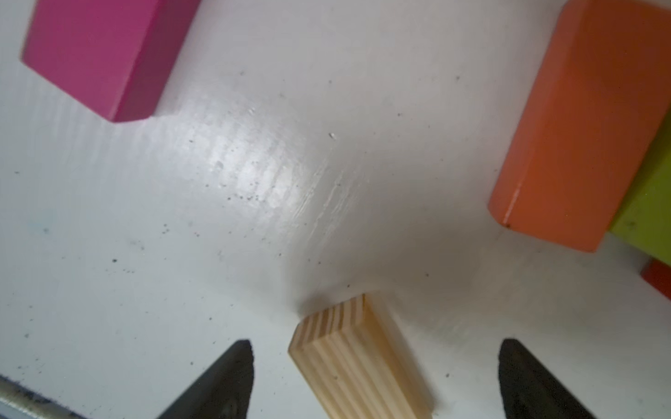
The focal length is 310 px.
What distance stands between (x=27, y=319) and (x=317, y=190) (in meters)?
0.125

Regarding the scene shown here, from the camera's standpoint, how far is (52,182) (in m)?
0.118

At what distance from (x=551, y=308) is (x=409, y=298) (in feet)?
0.175

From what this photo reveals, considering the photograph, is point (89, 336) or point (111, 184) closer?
point (111, 184)

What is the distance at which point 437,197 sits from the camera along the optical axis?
10.1 cm

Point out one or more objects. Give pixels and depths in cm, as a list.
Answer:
- loose plain-wood block [363, 377]: 11.3 cm

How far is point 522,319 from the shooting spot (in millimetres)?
113

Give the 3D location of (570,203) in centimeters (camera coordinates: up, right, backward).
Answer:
(0.2, 6.8, -8.2)

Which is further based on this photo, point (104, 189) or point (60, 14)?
point (104, 189)

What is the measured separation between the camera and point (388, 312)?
119 millimetres

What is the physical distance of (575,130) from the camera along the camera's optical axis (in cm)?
7.5

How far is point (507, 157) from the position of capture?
9.0 centimetres

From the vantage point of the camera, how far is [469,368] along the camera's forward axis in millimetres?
123

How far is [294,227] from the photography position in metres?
0.112

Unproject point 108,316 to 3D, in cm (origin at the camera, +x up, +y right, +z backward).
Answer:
(-3.8, -8.6, -13.4)

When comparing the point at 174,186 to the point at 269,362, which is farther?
the point at 269,362

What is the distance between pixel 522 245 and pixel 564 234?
19 millimetres

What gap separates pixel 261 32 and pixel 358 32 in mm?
29
